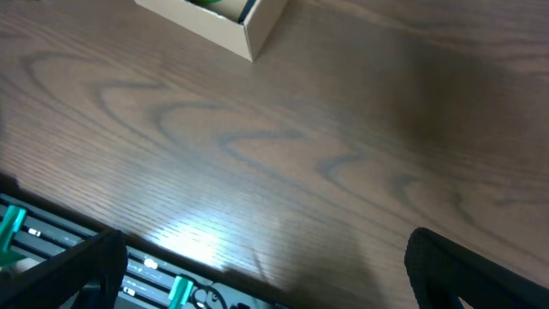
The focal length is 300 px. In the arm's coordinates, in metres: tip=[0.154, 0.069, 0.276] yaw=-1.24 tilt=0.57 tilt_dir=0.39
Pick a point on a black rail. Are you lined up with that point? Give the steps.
Black rail: at (30, 246)
Going straight down, the gripper lands at: (272, 203)
Error right in the image ≈ -0.305 m
Error up in the image ≈ -0.058 m
Image right, in the arm's axes = (cos(yaw), sin(yaw)) = (cos(-1.24), sin(-1.24)) = (0.325, -0.946)
Image up, in the arm's axes = (-sin(yaw), cos(yaw)) = (0.946, 0.325)
Move = error right * image right + error up * image up = -0.305 * (0.325, -0.946) + (-0.058) * (0.946, 0.325) = (-0.154, 0.270) m
New position = tip + move = (0.154, 0.069) + (-0.154, 0.270) = (0.000, 0.339) m
Length of the move = sqrt((-0.154)^2 + 0.270^2) = 0.311 m
Lined up (within 0.02 m)? 0.311 >= 0.02, so no
